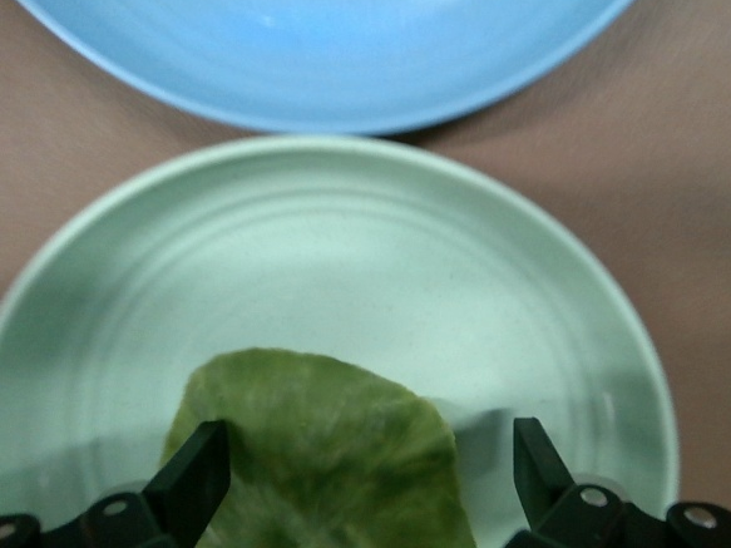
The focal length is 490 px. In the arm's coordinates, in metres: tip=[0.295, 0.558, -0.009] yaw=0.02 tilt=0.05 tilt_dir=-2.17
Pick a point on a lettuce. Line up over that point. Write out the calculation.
Lettuce: at (329, 449)
Where the gripper would land: (372, 425)
Offset right in the image ≈ -0.011 m
Offset up in the image ≈ 0.007 m, after correcting for the viewing angle (in raw pixels, the point is below the landing spot)
Image right, in the arm's axes = (cos(yaw), sin(yaw)) = (cos(0.02), sin(0.02)) = (1.000, 0.020)
Image up, in the arm's axes = (-sin(yaw), cos(yaw)) = (-0.020, 1.000)
Move = offset right * image right + offset up * image up = -0.011 * (1.000, 0.020) + 0.007 * (-0.020, 1.000) = (-0.011, 0.007) m
Goal = tip + move = (0.295, 0.558) + (-0.011, 0.007) = (0.284, 0.565) m
Distance to move = sqrt((-0.011)^2 + 0.007^2) = 0.013 m
Already lined up (within 0.02 m)? 0.013 < 0.02, so yes
